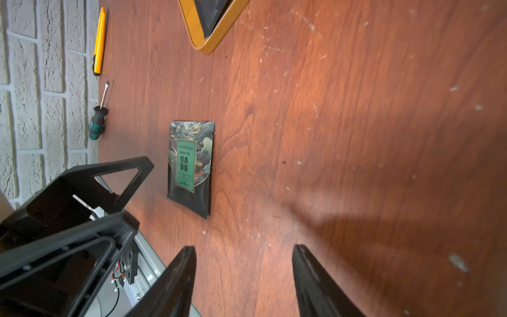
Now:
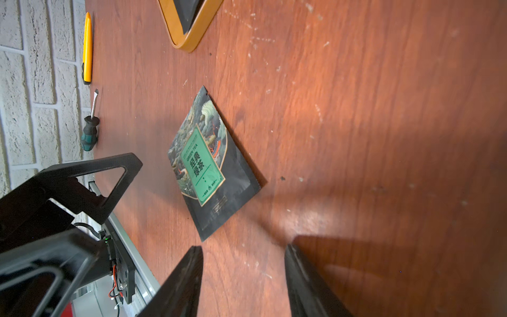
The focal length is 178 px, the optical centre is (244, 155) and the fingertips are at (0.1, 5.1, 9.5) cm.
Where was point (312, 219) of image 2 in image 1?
[306, 195]
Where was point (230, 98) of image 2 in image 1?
[242, 95]
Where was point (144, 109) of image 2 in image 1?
[157, 102]
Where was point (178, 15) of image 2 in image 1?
[200, 22]
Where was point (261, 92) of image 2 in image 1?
[269, 91]
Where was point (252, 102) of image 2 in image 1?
[261, 99]
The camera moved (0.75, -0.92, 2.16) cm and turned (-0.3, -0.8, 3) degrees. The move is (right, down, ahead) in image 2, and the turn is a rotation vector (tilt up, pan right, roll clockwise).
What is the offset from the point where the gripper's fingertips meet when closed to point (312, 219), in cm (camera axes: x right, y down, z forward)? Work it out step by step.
In image 1: (306, 195)
Lens distortion: small
Corrected for the turn = (306, 195) rotated by (0.3, 0.8, -3) degrees = (311, 191)
Disparity in y = 191 − 219 = -28 px
Pixels from centre = 191 − 155 = 36 px
Depth = (focal length × move down − pixels from centre × move ahead) ÷ disparity = (178 × (-0.92) − 36 × 2.16) ÷ (-28) = (-163.76 − 77.76) ÷ (-28) = -241.52 ÷ (-28) = 8.6 cm
Right of the camera ≈ 3.3 cm
Down from the camera ≈ 2.9 cm
From the fingertips = (right, down, depth) − fingertips = (3.3, 2.9, 8.6) − (0.1, 5.1, 9.5) = (3.2, -2.2, -0.9) cm
Between the fingers? no
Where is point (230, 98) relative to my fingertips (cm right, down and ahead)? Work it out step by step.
In image 1: (242, 95)
Lens distortion: small
Corrected for the turn = (242, 95) rotated by (0.3, 0.8, -3) degrees = (241, 94)
Disparity in x = 241 − 230 = 11 px
Pixels from centre = 241 − 244 = -3 px
Depth = (focal length × move right − pixels from centre × move ahead) ÷ disparity = (178 × 0.75 − (-3) × 2.16) ÷ 11 = (133.5 − (-6.48)) ÷ 11 = 139.98 ÷ 11 = 12.7 cm
Right of the camera ≈ -1.0 cm
Down from the camera ≈ -3.8 cm
From the fingertips = (right, down, depth) − fingertips = (-1.0, -3.8, 12.7) − (0.1, 5.1, 9.5) = (-1.1, -8.9, 3.2) cm
Between the fingers? no
